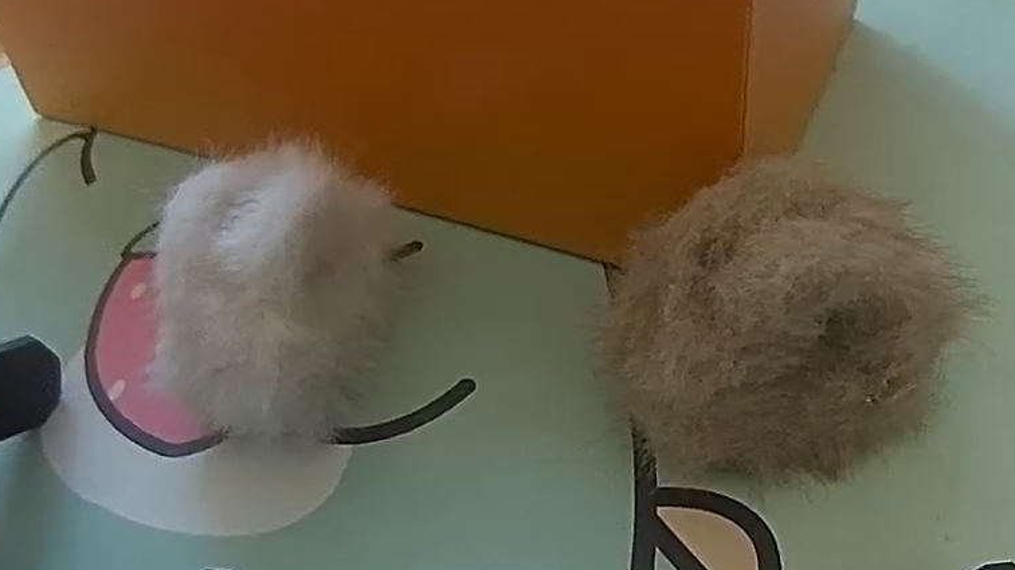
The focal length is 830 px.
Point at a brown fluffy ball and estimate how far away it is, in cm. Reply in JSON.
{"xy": [780, 325], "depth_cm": 11.3}
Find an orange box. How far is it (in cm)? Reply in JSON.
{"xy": [549, 89], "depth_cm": 13.5}
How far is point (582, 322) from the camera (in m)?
0.16
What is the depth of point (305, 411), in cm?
13.3
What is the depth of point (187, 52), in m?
0.17
